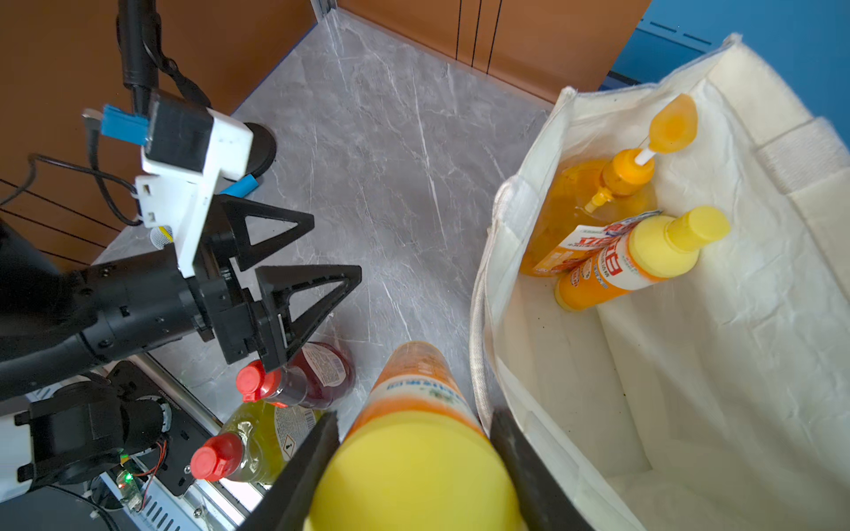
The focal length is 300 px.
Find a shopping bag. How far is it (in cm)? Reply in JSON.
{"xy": [677, 395], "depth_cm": 31.8}
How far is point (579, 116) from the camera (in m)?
0.248
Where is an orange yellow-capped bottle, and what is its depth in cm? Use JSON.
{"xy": [600, 192], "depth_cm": 28.4}
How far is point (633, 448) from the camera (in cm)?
38.6
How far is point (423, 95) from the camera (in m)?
0.588
